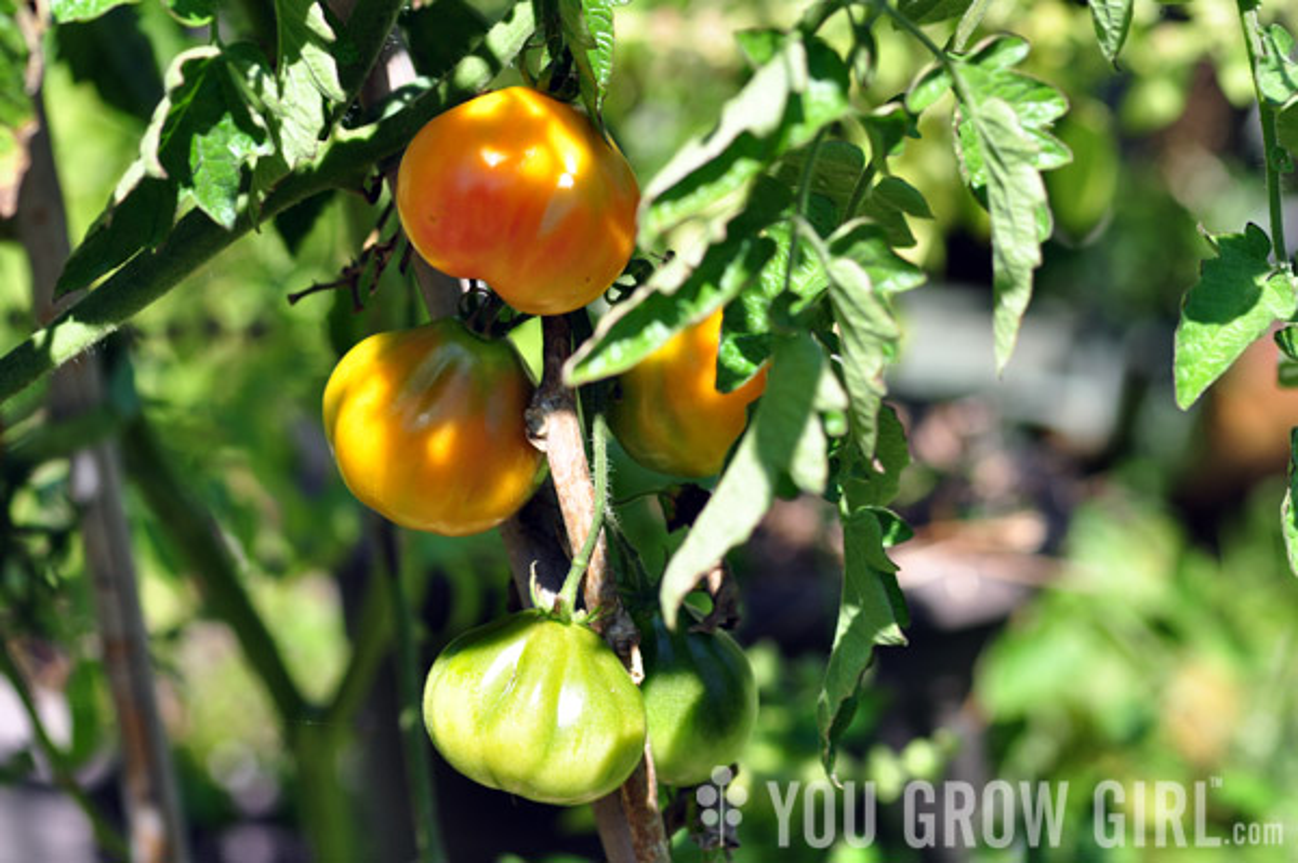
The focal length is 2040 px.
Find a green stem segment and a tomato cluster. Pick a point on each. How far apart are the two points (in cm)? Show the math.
Green stem segment: at (595, 518), depth ≈ 57.7 cm
Tomato cluster: at (487, 463), depth ≈ 61.1 cm
Offset in the image plane ≈ 3.6 cm
Depth offset = 61.1 - 57.7 = 3.4 cm
Distance = √(offset in the image plane² + depth offset²) = √(3.6² + 3.4²) = 5.0 cm
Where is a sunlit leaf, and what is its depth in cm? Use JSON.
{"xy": [1229, 310], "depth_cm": 58.5}
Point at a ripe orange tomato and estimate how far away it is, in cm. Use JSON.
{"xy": [520, 200], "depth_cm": 58.5}
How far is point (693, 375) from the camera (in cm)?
61.6
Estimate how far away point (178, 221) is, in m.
0.596
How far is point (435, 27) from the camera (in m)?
0.707
